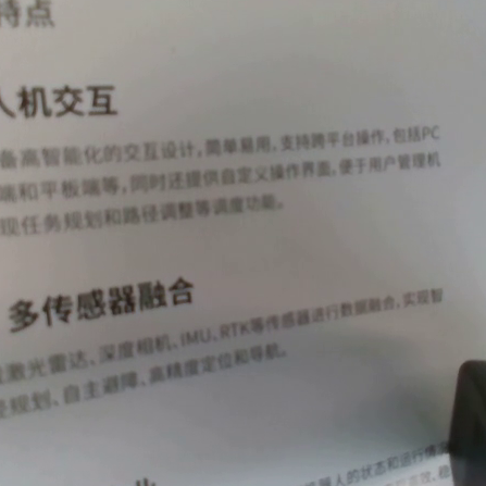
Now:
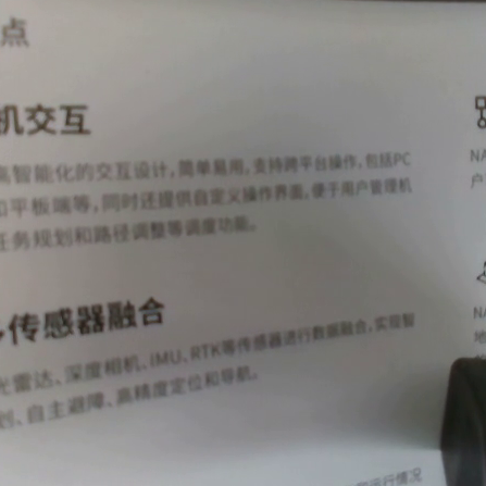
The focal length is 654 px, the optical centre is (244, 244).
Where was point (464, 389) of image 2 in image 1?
on the gripper
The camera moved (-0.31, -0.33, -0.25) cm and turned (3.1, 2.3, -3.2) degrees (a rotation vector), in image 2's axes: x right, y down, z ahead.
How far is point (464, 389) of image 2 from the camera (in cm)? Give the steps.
In image 1: it moves with the camera, so can't triangulate
Depth ~ 10.3 cm
